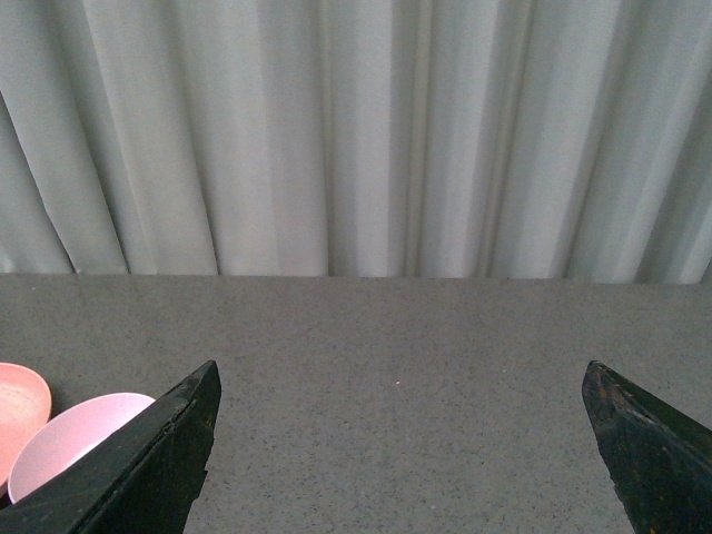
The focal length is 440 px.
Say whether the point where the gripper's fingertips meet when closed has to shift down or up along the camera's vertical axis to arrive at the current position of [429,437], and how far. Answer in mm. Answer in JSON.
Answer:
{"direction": "down", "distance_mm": 140}

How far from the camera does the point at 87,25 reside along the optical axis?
1.731ft

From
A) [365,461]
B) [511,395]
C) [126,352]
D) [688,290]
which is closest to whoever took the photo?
[365,461]

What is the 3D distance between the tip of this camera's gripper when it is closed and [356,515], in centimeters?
32.3

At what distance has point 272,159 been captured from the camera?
59.6 centimetres

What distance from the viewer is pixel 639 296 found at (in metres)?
0.652

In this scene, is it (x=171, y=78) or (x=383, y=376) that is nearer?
(x=383, y=376)

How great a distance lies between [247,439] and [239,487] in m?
0.051

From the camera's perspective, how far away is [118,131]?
0.564 m

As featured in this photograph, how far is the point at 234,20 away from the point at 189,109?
0.433 ft

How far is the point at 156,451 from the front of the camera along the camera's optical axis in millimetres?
73

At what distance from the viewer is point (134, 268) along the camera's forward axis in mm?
717

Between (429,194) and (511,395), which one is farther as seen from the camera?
(429,194)

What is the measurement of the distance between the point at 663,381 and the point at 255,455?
0.458 m

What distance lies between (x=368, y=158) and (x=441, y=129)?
10.9 centimetres

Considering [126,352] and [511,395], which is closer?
[511,395]

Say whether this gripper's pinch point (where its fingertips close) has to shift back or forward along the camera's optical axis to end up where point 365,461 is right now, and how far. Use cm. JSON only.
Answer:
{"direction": "forward", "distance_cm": 31.2}

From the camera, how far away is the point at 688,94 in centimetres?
54.7

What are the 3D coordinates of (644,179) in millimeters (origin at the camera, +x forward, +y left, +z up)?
(614, -403, 130)

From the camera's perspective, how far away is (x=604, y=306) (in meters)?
0.630

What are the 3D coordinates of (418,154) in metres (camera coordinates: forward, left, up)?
(0.640, -0.090, 0.171)

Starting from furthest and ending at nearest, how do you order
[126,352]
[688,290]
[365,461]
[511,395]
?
[688,290], [126,352], [511,395], [365,461]

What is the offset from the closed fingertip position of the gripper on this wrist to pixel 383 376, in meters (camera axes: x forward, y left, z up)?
(0.407, -0.023, -0.097)

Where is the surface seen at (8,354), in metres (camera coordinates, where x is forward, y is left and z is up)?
(0.547, 0.434, -0.102)

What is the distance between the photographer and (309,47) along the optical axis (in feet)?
1.780

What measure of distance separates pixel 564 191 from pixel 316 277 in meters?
0.386

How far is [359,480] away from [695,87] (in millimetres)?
606
